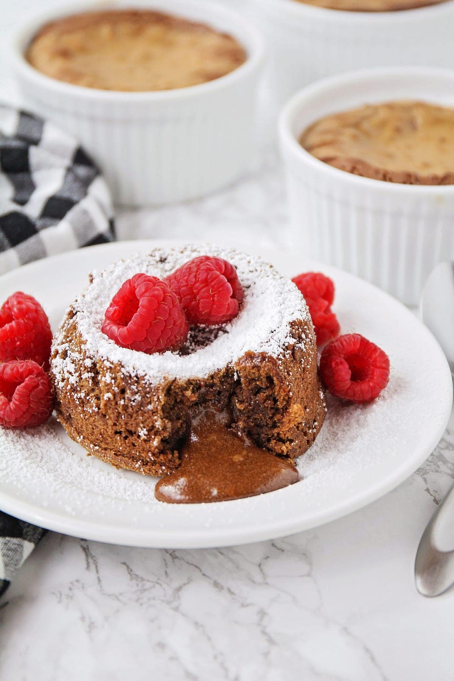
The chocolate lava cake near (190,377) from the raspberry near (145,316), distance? Estimated: 2.2 centimeters.
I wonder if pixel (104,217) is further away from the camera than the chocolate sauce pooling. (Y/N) Y
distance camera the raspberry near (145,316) Estimated at 32.4 centimeters.
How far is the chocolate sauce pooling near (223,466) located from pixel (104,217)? I'd say 15.8 centimeters.
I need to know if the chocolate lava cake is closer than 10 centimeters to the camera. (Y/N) N
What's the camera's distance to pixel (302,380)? It's 33.7 centimeters away.
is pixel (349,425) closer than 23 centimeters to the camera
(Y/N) N
